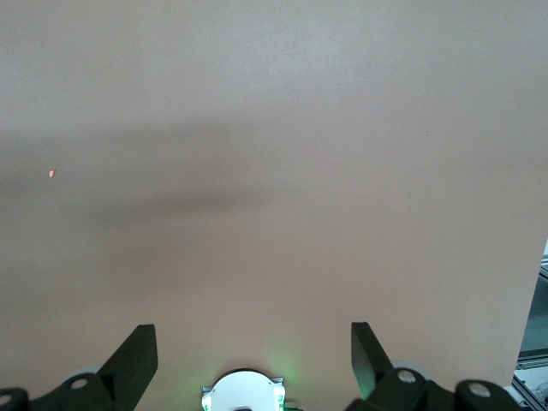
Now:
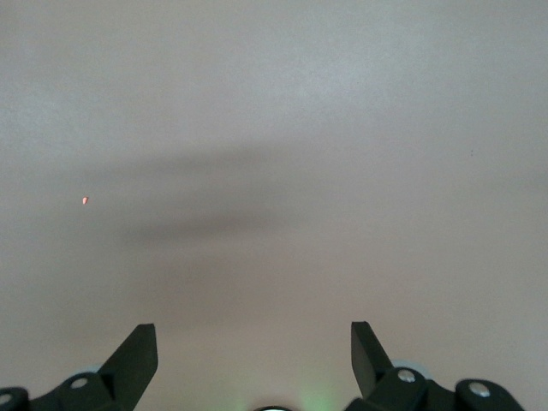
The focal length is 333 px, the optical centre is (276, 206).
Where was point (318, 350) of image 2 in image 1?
[284, 316]
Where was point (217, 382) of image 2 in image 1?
[189, 349]
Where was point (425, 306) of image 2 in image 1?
[382, 273]
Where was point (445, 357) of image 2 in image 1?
[398, 318]
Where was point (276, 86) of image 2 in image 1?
[247, 62]
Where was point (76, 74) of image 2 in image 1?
[37, 41]
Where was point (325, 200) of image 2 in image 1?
[293, 176]
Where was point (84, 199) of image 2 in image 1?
[51, 173]
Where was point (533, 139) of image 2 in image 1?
[480, 123]
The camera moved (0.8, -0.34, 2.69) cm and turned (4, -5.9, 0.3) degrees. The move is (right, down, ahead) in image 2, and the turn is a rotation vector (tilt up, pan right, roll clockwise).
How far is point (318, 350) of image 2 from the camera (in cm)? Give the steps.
In image 1: (284, 316)
Lens distortion: small
Corrected for the turn = (284, 316) rotated by (-4, 5.9, -0.3) degrees = (320, 343)
Parallax in y = 343 − 350 = -7 px, too small to triangulate
Depth by eye ≈ 65.4 cm
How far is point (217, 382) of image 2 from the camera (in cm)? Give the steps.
In image 1: (189, 349)
Lens distortion: small
Corrected for the turn = (189, 349) rotated by (-4, 5.9, -0.3) degrees = (223, 374)
Parallax in y = 374 − 382 = -8 px, too small to triangulate
Depth by eye ≈ 67.6 cm
